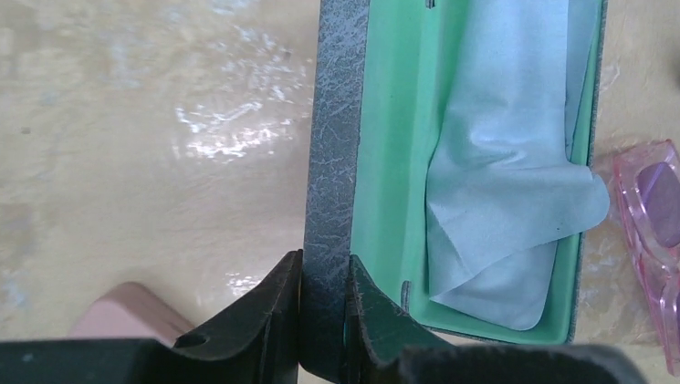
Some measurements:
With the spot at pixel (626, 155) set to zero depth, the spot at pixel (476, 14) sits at -88 mm.
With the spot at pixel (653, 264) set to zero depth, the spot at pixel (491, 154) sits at -94 mm.
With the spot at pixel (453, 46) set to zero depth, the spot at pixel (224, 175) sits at 94 mm.
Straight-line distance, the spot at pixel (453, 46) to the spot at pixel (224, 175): 163 mm.
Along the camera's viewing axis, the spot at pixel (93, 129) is 256 mm out.
